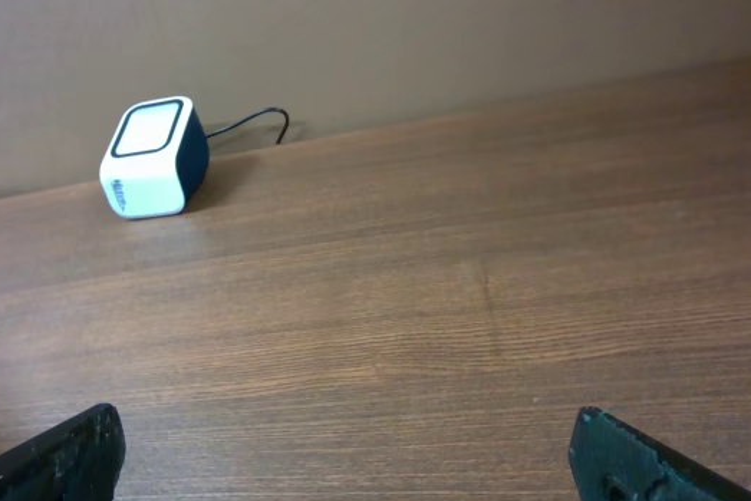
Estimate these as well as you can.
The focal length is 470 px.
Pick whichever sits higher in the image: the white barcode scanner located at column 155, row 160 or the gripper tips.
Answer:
In the image, the white barcode scanner located at column 155, row 160 appears higher than the gripper tips.
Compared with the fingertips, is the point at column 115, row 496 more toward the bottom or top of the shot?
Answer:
The point at column 115, row 496 is closer to the bottom edge than the fingertips.
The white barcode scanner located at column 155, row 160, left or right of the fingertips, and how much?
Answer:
Probably 7.7 in left.
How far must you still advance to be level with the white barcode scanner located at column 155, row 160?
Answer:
About 15.5 in along the axis.
